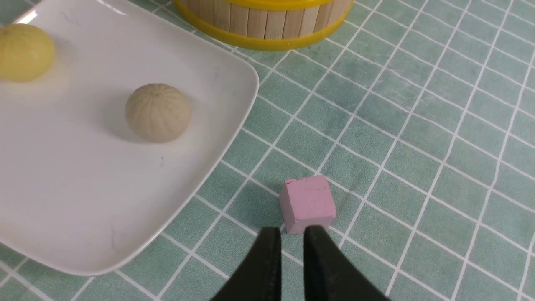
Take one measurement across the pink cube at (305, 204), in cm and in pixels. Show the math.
Actual size ≈ 4.2 cm
Edge pixels: (281, 208), (334, 201)
Size in pixels = √((334 - 281)² + (208 - 201)²) = 53 px
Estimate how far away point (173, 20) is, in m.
0.387
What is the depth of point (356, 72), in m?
0.379
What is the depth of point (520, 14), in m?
0.463
